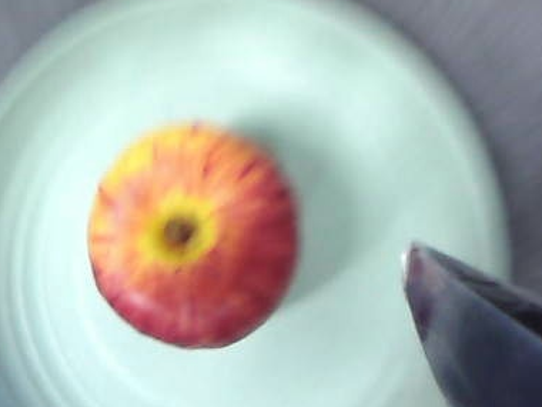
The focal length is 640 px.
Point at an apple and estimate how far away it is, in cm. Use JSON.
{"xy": [193, 216], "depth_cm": 18.0}
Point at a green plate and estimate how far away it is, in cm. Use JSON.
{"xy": [325, 393], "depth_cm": 22.7}
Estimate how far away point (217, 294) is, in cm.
17.6
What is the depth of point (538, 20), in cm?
23.9
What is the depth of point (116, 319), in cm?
24.4
